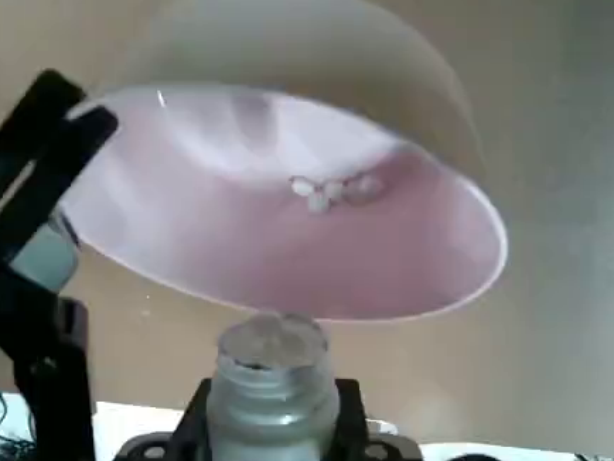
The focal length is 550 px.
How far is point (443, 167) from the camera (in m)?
0.099
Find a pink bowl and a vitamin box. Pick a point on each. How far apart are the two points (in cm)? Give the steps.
Pink bowl: at (282, 214), depth ≈ 20.1 cm
Vitamin box: at (273, 424), depth ≈ 11.9 cm
Difference in the image plane ≈ 4.8 cm
Depth difference = 20.1 − 11.9 = 8.2 cm
Total distance = √(difference in the image plane² + depth difference²) = √(4.8² + 8.2²) = 9.5 cm
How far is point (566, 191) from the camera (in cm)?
34.3
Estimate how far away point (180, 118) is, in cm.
17.8
